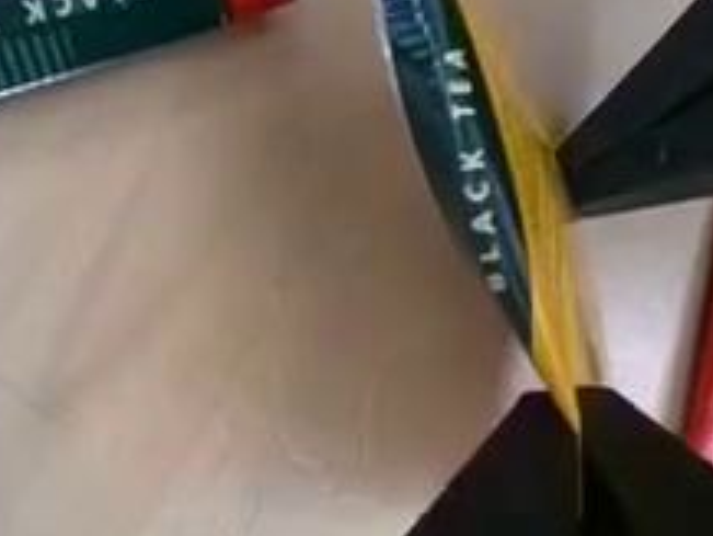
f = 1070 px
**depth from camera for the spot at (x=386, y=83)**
approx. 13.8 centimeters

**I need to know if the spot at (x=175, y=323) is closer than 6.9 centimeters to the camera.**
nope

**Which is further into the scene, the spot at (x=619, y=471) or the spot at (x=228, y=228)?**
the spot at (x=228, y=228)

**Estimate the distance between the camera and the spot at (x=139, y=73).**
approx. 11.1 centimeters

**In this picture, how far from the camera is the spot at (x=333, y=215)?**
approx. 13.0 centimeters

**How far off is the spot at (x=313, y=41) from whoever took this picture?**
approx. 12.9 centimeters

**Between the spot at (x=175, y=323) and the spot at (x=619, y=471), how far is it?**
approx. 5.1 centimeters

